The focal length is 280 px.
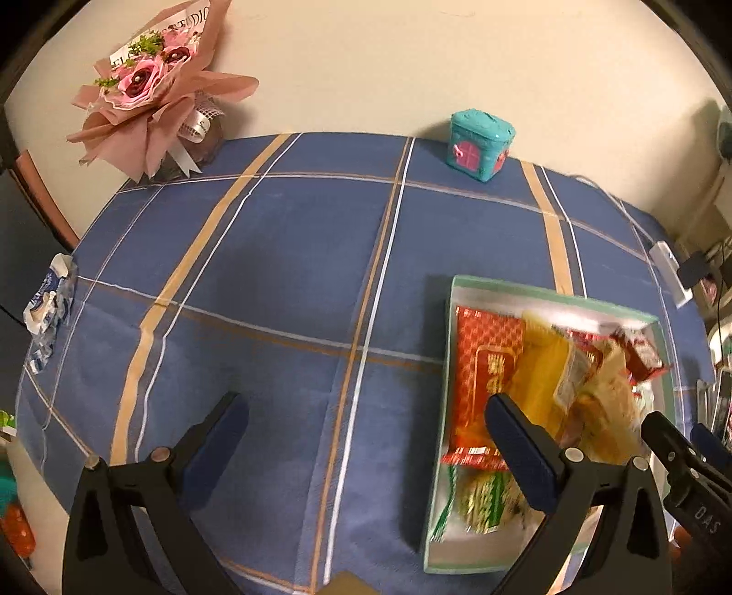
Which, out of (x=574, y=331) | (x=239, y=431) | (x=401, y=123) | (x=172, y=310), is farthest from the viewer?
(x=401, y=123)

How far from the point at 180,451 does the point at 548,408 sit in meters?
0.166

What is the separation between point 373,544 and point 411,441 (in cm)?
8.7

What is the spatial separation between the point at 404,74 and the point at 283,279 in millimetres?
370

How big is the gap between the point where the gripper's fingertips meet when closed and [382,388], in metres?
0.090

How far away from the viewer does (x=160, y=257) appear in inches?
11.63

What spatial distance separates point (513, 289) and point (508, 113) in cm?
33.3

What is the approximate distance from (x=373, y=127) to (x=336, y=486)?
1.657ft

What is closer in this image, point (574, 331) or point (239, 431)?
point (239, 431)

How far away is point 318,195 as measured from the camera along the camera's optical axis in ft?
1.073

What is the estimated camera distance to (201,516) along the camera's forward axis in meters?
0.158

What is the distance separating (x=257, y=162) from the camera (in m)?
0.384

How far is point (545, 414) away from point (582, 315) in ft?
0.585

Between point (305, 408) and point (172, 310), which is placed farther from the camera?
point (172, 310)

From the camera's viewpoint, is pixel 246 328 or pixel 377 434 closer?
pixel 377 434

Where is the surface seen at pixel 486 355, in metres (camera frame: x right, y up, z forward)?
(0.088, -0.030, 0.188)

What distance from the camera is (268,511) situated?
16.7 cm

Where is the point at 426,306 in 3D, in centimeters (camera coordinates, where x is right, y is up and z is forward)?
(5.6, 0.7, 25.0)

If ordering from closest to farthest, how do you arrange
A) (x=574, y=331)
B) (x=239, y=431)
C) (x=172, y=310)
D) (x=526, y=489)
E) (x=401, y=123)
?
(x=526, y=489), (x=239, y=431), (x=574, y=331), (x=172, y=310), (x=401, y=123)

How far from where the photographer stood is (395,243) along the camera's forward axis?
28.5 cm

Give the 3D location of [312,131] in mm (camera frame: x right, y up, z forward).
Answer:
(-95, 333, 428)

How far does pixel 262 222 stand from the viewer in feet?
1.011

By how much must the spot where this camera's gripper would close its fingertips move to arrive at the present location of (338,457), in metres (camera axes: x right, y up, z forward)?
(-0.019, -0.071, 0.059)

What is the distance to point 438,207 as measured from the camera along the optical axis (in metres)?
0.311

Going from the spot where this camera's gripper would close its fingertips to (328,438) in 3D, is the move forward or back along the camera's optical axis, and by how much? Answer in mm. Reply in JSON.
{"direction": "forward", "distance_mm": 66}

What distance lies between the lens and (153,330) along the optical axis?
24.2 centimetres

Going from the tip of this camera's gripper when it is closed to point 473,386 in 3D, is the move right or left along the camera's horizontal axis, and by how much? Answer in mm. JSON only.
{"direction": "right", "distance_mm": 75}
